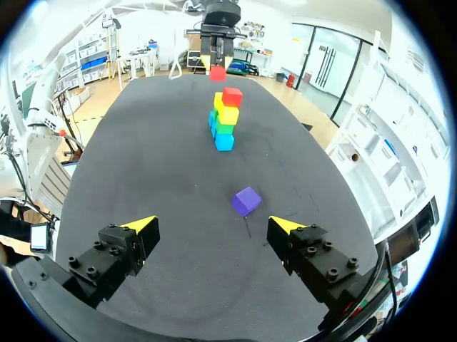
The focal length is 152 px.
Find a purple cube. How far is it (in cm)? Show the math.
Position in the image: (245, 200)
Endpoints: (237, 193), (254, 210)
Size in pixels = √((254 − 237)² + (210 − 193)²) = 24 px
Actual size ≈ 3.5 cm
Depth = focal length × actual size / size in pixels = 152 × 3.5 / 24 = 22.2 cm
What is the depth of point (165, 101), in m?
0.440
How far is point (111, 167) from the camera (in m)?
0.246
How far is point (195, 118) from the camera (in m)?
0.388
